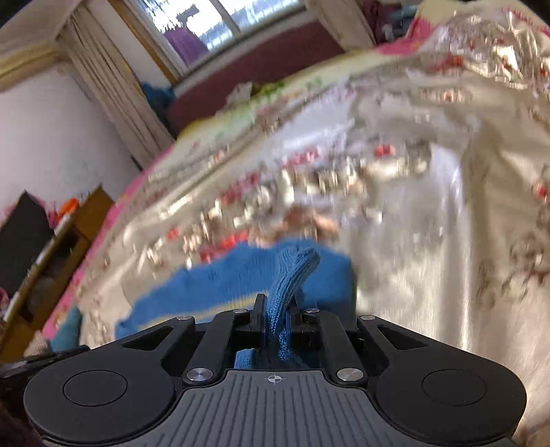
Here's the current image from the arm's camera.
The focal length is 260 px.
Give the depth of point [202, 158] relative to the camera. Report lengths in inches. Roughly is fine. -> Depth: 31 inches.
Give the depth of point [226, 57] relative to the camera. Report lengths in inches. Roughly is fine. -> Depth: 68 inches.
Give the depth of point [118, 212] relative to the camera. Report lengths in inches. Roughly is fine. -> Depth: 36 inches.
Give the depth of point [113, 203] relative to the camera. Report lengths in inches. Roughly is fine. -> Depth: 57 inches.
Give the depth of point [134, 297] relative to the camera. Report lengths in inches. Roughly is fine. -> Depth: 16 inches.
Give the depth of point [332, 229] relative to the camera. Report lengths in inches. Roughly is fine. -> Depth: 11 inches.
